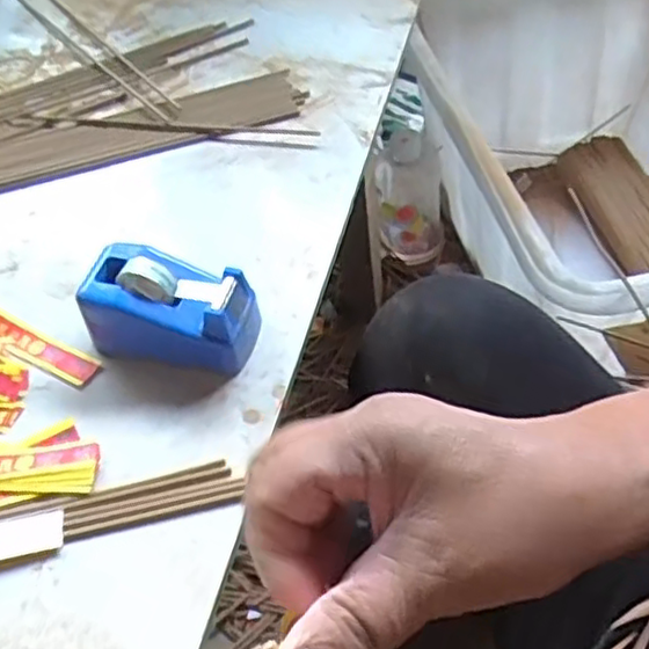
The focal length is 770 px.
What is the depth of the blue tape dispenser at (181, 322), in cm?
47.2
